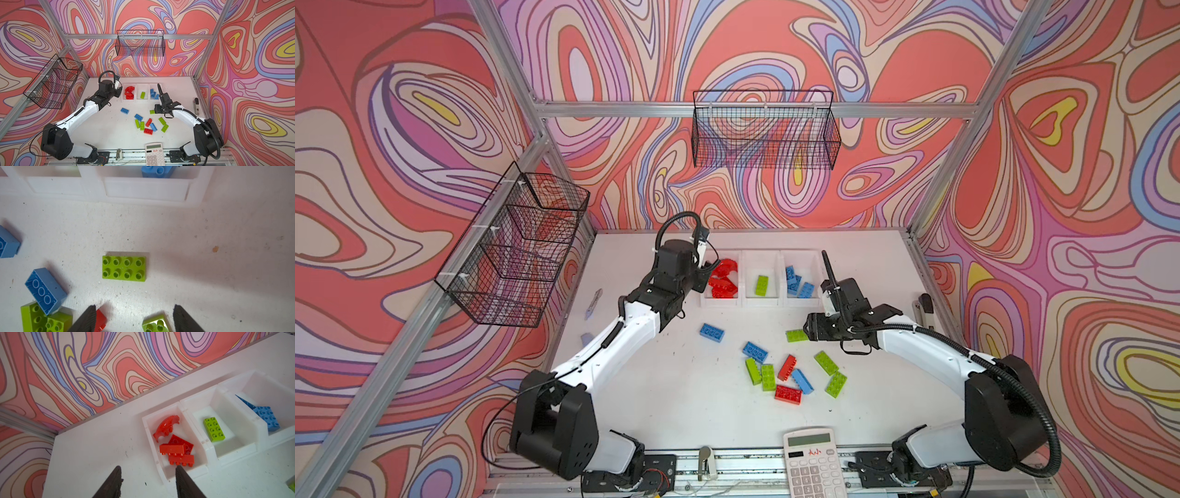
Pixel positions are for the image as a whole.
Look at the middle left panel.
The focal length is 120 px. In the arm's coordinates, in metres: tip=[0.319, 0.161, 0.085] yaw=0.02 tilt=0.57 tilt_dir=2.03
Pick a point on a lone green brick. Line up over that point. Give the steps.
Lone green brick: pixel (124, 268)
Going straight down, the gripper lands at: (146, 285)
Error right in the image: about -0.030 m
Error up in the image: about 0.023 m
Image right, in the arm's axes = (cos(yaw), sin(yaw)) = (cos(0.02), sin(0.02)) = (1.000, 0.020)
Image up, in the arm's axes = (-sin(yaw), cos(yaw)) = (-0.020, 1.000)
Move = error right * image right + error up * image up = -0.030 * (1.000, 0.020) + 0.023 * (-0.020, 1.000) = (-0.030, 0.022) m
Goal = tip + move = (0.319, 0.161) + (-0.030, 0.022) = (0.289, 0.183) m
Length of the move = sqrt((-0.030)^2 + 0.022^2) = 0.037 m
Lined up already (within 0.02 m)? 0.037 >= 0.02, so no
